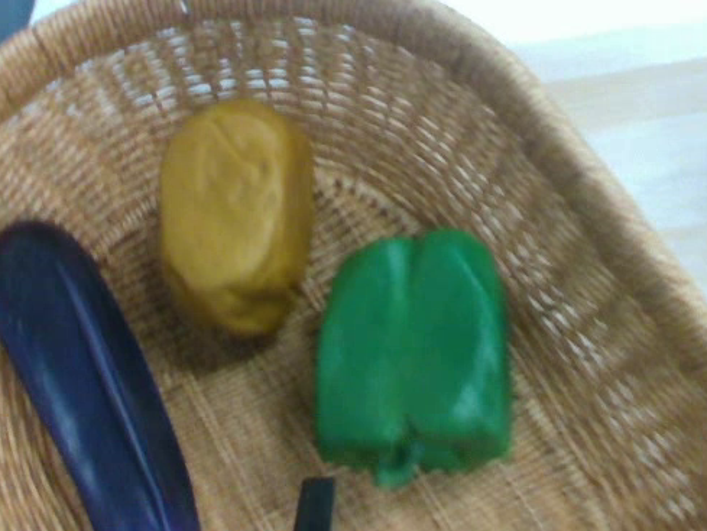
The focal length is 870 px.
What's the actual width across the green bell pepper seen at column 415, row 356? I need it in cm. Looks like 6.1 centimetres.
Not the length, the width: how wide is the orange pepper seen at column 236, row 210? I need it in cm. Approximately 5.9 centimetres.
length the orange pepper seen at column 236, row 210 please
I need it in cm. I'd put the orange pepper seen at column 236, row 210 at 8.4 centimetres.
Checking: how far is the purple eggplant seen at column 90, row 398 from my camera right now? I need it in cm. 31.2 centimetres or so.
